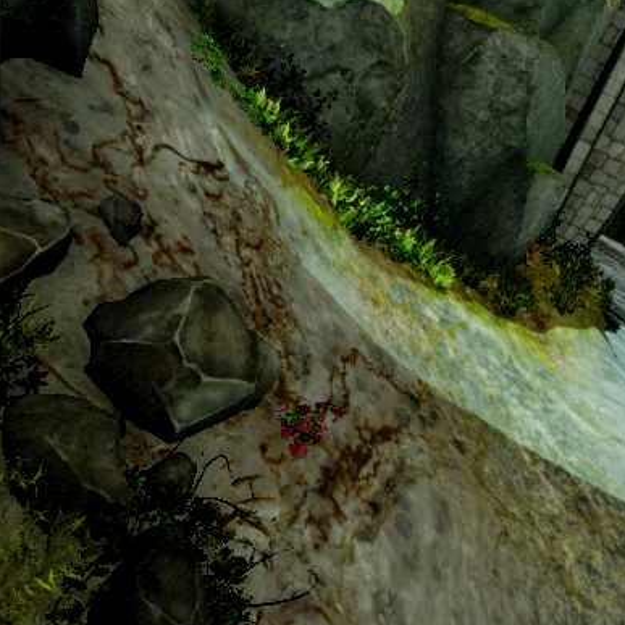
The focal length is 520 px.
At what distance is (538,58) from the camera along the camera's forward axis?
899cm

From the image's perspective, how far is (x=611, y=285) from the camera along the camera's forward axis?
1128cm

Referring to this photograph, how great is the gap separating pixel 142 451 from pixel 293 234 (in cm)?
310

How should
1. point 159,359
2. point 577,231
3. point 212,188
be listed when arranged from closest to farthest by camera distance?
point 159,359
point 212,188
point 577,231

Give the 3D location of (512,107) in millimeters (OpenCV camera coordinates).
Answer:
(3627, -3682, 9313)

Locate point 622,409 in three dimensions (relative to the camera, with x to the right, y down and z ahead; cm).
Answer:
(518, 163, 837)

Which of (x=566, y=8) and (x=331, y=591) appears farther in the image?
(x=566, y=8)

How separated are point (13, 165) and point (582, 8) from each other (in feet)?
35.7

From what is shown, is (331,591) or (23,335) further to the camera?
(331,591)

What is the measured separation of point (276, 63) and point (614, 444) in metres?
7.69

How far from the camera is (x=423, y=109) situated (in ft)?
30.0

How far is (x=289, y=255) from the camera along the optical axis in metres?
5.49

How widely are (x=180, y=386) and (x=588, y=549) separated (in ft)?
16.5

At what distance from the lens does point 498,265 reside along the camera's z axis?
10.3 m

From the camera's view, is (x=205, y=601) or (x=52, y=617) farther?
(x=205, y=601)

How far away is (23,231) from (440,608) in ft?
13.6

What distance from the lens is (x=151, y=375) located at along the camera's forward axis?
316 centimetres

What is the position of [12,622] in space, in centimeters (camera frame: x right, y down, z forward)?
(-141, 146, 244)

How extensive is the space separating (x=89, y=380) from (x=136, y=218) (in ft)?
4.37

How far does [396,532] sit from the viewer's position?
4.29 m

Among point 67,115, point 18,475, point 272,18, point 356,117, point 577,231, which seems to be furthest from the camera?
point 577,231

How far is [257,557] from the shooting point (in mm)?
3420

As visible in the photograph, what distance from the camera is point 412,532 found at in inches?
173
